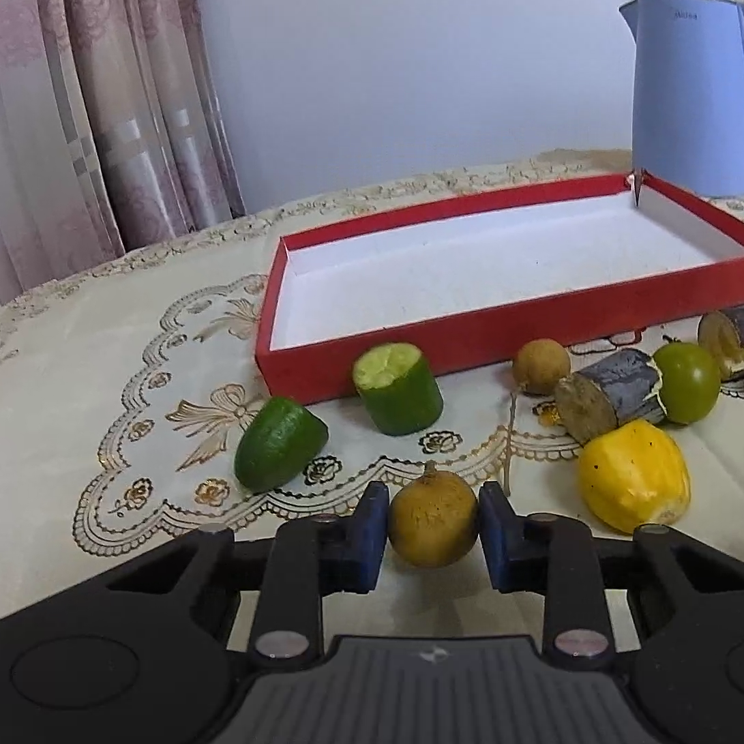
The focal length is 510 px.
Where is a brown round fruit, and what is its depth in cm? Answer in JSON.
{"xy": [434, 519], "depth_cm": 13.2}
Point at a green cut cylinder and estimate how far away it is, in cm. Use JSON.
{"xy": [398, 389], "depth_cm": 21.5}
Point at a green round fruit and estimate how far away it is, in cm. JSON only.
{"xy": [687, 382], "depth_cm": 19.6}
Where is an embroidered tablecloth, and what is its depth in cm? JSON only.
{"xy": [63, 361], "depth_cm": 35.0}
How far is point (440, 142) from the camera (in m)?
1.150
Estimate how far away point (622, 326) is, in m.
0.266
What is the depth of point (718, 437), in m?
0.199
